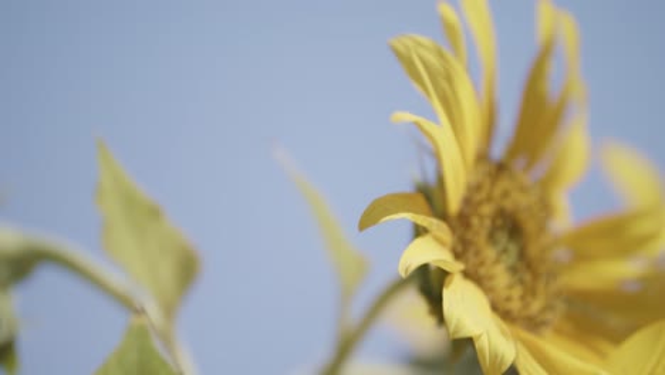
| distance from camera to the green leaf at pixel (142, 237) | 72.0 centimetres |
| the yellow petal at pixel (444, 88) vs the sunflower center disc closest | the yellow petal |
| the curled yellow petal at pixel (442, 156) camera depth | 60.7 centimetres |
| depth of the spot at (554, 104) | 78.2 centimetres |
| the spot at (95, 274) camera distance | 71.6 centimetres |
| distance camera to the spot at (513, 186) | 76.2 centimetres |
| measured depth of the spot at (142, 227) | 71.5 centimetres |
